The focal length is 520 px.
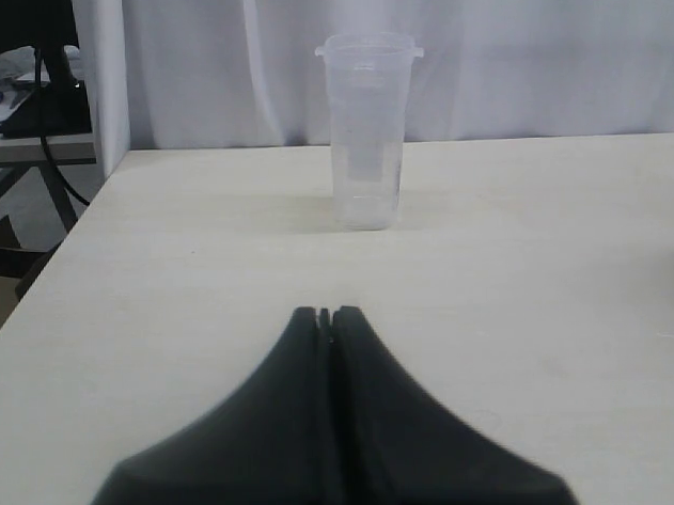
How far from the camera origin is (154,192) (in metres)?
0.58

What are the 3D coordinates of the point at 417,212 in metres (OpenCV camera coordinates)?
(0.082, -0.041, 0.537)

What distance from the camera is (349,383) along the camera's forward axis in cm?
8.3

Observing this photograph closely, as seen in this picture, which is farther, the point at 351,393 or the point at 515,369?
the point at 515,369

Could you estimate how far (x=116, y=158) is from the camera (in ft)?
2.10

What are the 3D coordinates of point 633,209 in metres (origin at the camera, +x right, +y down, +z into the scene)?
(0.298, -0.043, 0.533)

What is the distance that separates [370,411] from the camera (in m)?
0.07

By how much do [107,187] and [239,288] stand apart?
25.8 cm

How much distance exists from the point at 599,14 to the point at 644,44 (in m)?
0.07

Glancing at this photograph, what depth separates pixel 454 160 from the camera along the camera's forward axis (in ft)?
2.08

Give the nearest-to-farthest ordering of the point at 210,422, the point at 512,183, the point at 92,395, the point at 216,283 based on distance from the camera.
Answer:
the point at 210,422
the point at 92,395
the point at 216,283
the point at 512,183

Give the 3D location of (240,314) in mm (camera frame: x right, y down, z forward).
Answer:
(-76, 49, 415)

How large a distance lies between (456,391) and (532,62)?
1.498 ft

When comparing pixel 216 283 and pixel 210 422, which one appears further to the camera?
pixel 216 283

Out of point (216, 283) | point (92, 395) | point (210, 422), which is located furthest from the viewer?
point (216, 283)

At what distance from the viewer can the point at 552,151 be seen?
0.65m

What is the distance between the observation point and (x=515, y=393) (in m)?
0.35

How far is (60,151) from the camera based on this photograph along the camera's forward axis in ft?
2.36

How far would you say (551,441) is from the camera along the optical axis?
0.32m

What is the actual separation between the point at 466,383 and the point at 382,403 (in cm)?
29.7

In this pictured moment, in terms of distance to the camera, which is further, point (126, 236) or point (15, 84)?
point (15, 84)

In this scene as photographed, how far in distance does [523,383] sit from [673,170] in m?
0.40

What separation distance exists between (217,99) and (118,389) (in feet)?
1.29
